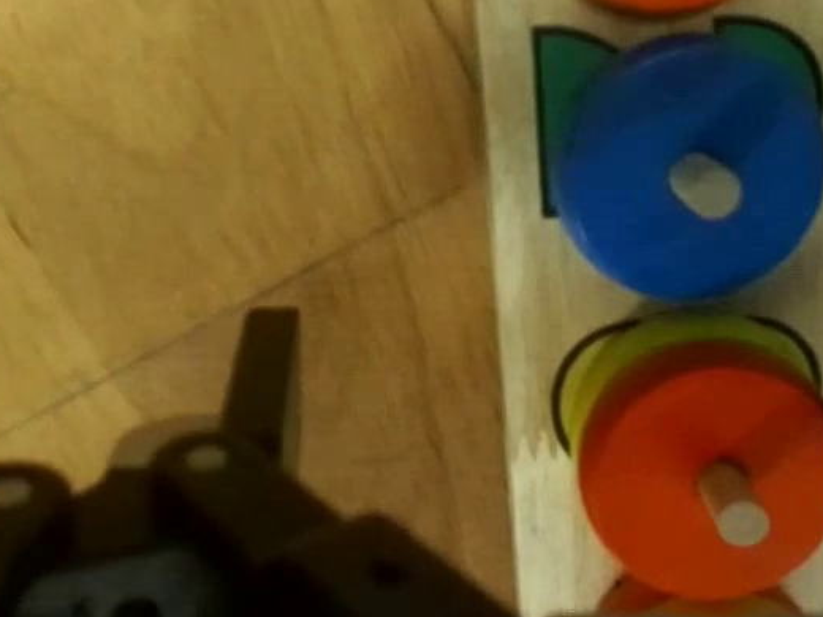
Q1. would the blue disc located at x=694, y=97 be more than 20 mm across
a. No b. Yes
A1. b

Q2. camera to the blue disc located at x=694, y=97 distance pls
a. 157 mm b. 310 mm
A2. a

